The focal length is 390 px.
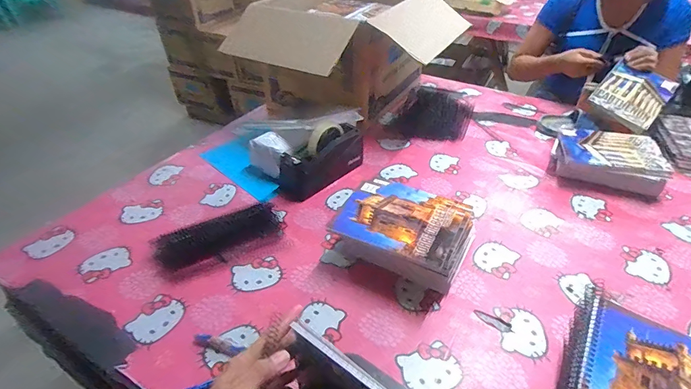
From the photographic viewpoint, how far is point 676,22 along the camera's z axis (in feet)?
3.585

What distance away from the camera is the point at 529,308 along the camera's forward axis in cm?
61.4

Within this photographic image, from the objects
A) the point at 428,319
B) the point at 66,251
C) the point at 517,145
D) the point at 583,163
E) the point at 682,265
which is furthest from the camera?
the point at 517,145

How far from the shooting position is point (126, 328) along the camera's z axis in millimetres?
606

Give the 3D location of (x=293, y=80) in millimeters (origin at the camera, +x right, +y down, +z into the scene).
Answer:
(-140, -308, 1047)

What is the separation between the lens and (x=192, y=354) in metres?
0.573

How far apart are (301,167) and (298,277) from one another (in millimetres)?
240

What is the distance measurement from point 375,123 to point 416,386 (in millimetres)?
694

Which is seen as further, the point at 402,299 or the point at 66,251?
the point at 66,251

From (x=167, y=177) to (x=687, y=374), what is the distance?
37.97 inches

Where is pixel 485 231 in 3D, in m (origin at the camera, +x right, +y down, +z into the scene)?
(0.271, 0.071, 0.746)

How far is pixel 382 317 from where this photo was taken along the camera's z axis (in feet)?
1.995

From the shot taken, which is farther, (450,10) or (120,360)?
(450,10)

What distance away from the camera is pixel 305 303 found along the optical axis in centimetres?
63.3

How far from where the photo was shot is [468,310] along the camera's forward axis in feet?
2.014

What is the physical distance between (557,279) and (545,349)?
0.479ft

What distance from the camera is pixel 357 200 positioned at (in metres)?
0.685

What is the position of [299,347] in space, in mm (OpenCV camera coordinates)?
(-55, 183, 473)

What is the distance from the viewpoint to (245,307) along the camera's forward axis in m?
0.631

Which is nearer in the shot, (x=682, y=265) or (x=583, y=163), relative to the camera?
(x=682, y=265)

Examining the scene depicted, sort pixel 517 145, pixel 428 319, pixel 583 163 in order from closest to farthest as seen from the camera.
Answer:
pixel 428 319, pixel 583 163, pixel 517 145

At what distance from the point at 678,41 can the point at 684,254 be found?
32.42 inches

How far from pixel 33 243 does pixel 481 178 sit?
93.6 cm
